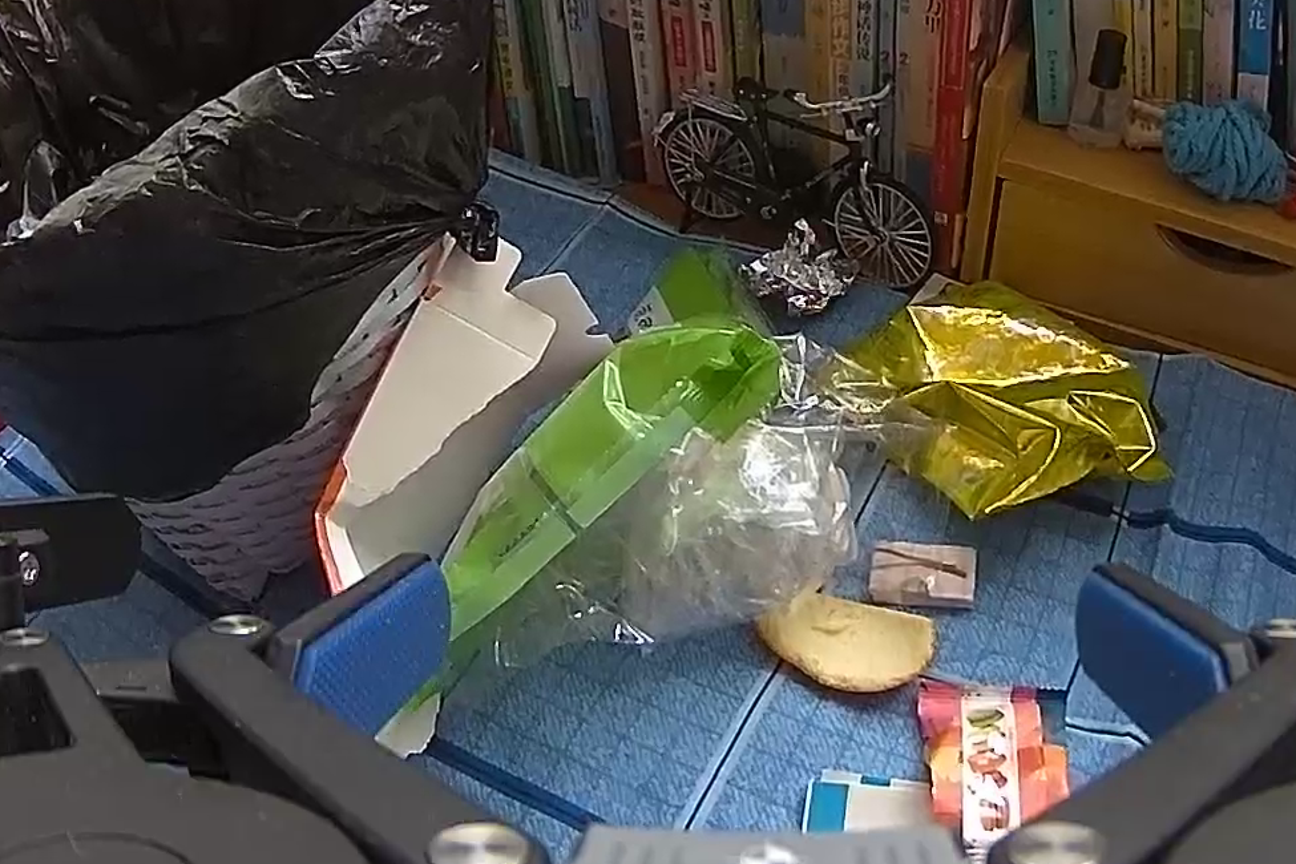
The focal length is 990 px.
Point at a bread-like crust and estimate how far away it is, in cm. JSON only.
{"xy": [851, 638], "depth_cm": 37.7}
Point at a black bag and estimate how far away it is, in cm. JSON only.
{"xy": [173, 226], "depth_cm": 22.7}
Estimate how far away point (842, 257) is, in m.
0.552
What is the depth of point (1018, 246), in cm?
50.8
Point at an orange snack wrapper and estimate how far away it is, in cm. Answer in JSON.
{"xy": [990, 758], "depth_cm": 31.9}
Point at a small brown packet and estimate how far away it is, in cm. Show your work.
Location: (924, 578)
Opposite edges: (866, 573), (976, 580)
Size in pixels = √((976 − 866)² + (580 − 573)²) = 110 px
Actual size ≈ 4.6 cm
Distance = focal length × actual size ÷ size in pixels = 990 × 4.6 ÷ 110 = 41.4 cm
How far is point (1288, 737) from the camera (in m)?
0.067
